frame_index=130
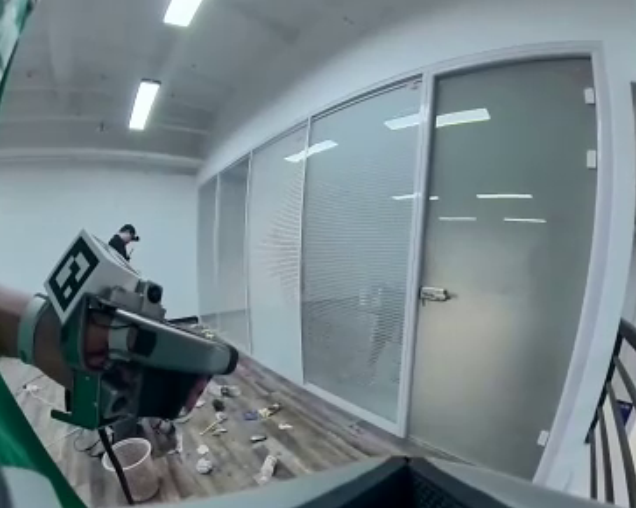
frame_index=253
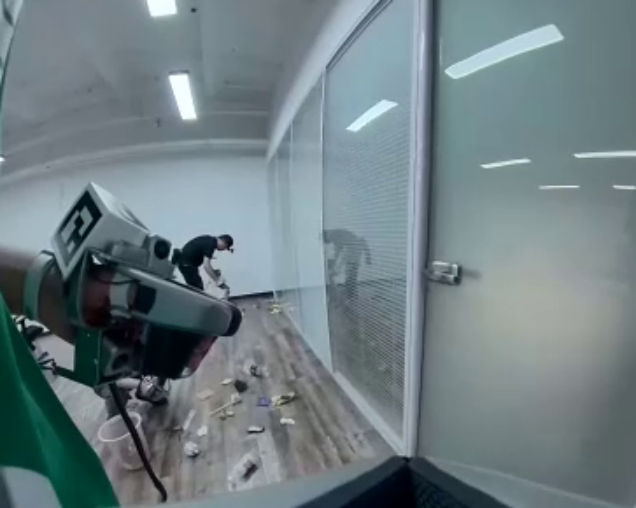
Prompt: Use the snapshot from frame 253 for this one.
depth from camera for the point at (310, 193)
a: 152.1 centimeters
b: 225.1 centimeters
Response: b

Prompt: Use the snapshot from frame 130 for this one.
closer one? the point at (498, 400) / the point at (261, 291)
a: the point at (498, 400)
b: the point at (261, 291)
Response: a

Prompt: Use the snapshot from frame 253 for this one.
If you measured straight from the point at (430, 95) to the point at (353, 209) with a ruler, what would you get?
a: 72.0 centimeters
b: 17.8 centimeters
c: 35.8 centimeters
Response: a

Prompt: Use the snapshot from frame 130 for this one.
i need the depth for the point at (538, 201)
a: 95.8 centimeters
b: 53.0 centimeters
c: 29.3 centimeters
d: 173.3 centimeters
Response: a

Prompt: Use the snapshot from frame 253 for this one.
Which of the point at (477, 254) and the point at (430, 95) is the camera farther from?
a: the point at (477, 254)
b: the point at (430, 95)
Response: b

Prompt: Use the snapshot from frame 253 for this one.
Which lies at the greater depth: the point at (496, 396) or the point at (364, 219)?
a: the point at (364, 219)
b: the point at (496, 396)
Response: a

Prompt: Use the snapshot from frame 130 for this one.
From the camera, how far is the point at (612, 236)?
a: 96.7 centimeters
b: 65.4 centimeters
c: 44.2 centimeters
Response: b

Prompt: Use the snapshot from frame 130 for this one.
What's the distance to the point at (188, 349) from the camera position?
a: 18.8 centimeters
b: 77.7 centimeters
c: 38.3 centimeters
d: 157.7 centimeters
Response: a

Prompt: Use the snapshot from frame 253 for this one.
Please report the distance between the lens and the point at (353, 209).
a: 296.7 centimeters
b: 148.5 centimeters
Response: b

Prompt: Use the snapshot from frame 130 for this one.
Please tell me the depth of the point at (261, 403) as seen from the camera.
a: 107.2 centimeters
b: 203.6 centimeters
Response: b

